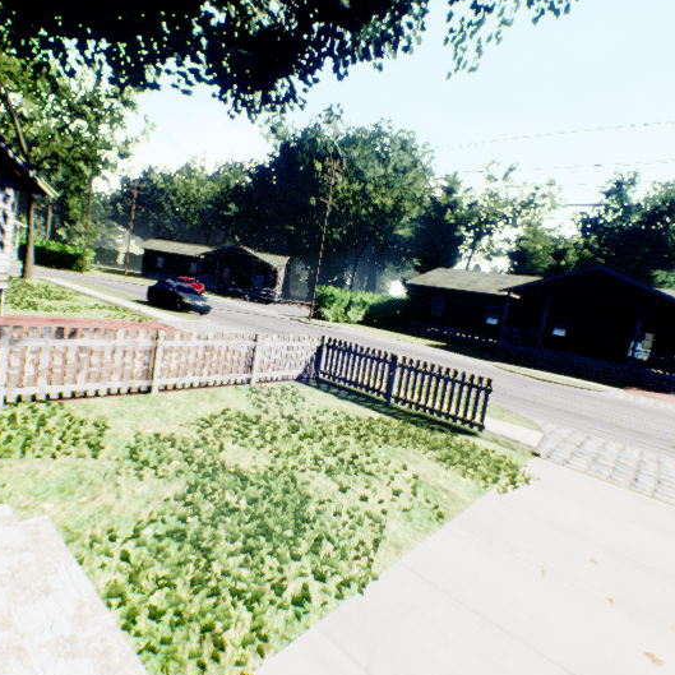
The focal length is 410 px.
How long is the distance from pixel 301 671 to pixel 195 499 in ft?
7.77

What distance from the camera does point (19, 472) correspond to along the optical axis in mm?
4669

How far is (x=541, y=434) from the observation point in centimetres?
971

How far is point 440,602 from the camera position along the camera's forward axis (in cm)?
379

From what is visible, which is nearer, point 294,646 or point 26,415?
point 294,646

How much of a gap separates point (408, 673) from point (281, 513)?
2.06 meters

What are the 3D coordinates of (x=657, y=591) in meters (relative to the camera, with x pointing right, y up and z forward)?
(3.45, -2.73, 4.55)

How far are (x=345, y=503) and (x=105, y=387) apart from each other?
5.06 m

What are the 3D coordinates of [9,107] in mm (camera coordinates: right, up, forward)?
(-22267, 15608, 26840)

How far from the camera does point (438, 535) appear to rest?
489cm

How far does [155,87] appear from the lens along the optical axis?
6105 mm

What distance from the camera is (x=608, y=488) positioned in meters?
7.32

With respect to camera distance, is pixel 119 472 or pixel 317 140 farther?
pixel 317 140

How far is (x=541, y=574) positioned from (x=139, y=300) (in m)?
26.1

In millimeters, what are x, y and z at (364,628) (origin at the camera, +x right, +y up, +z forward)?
(213, -2334, 3352)

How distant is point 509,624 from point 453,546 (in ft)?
3.48

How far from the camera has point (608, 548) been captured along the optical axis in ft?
17.3

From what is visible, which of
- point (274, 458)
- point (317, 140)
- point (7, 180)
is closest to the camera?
point (274, 458)

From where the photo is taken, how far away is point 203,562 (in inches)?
148

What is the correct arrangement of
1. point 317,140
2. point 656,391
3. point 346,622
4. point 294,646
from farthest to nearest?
point 317,140, point 656,391, point 346,622, point 294,646

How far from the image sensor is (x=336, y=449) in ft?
22.4

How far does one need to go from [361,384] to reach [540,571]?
685 centimetres

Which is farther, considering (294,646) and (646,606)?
(646,606)
